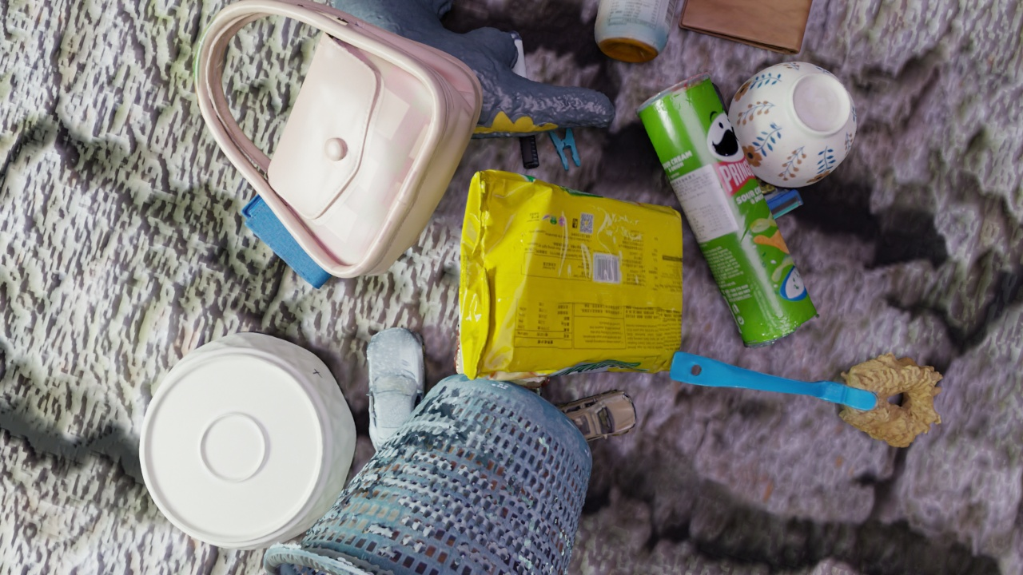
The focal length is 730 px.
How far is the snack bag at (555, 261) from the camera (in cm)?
59.6
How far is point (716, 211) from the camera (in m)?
0.612
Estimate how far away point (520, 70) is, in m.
0.684
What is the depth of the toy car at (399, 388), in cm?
68.4
